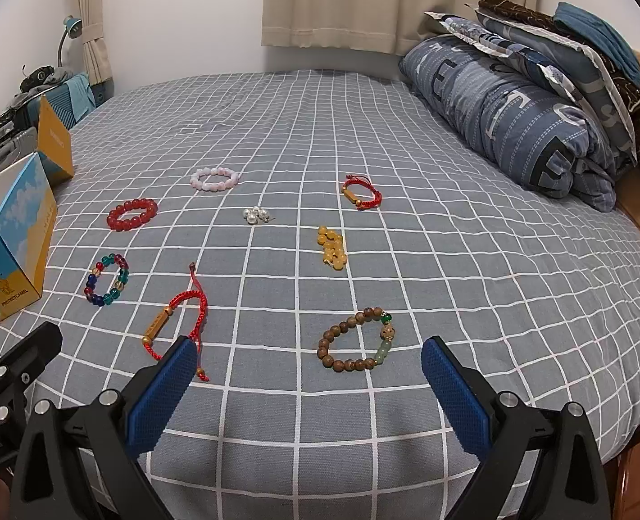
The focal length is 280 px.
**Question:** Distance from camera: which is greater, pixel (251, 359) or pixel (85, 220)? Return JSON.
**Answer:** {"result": "pixel (85, 220)"}

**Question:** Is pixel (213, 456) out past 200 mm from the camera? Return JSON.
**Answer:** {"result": false}

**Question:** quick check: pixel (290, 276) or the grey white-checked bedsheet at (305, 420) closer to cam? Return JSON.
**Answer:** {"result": "grey white-checked bedsheet at (305, 420)"}

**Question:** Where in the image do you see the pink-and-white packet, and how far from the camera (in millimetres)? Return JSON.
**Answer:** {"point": null, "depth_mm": null}

